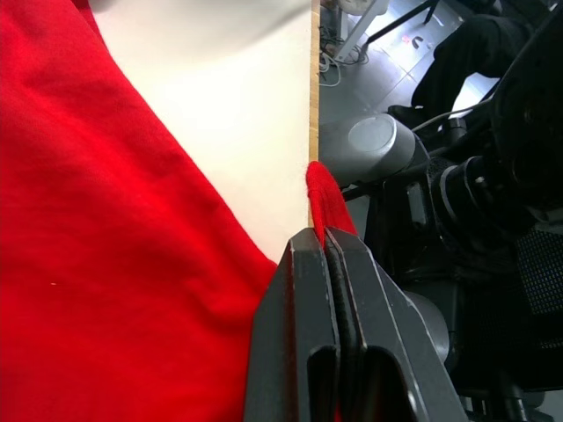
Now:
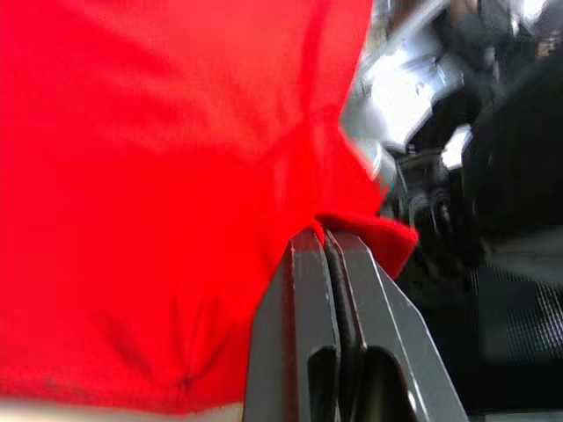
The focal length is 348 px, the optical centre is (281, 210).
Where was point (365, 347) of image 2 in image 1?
on the gripper
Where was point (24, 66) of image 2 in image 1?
out of view
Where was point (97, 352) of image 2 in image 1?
out of view
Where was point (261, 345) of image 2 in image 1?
on the gripper
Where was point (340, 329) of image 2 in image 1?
on the gripper
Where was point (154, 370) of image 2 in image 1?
out of view
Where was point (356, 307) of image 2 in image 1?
on the gripper
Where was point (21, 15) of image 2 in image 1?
out of view
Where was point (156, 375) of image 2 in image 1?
out of view
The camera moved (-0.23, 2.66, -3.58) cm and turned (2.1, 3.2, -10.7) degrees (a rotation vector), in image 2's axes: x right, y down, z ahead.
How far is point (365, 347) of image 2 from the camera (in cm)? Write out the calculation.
Match in image 1: it moves with the camera, so can't triangulate
Estimated depth ≈ 5.7 cm
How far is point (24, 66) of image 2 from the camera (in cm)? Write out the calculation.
Match in image 1: out of view, so can't triangulate
Estimated depth ≈ 13.9 cm
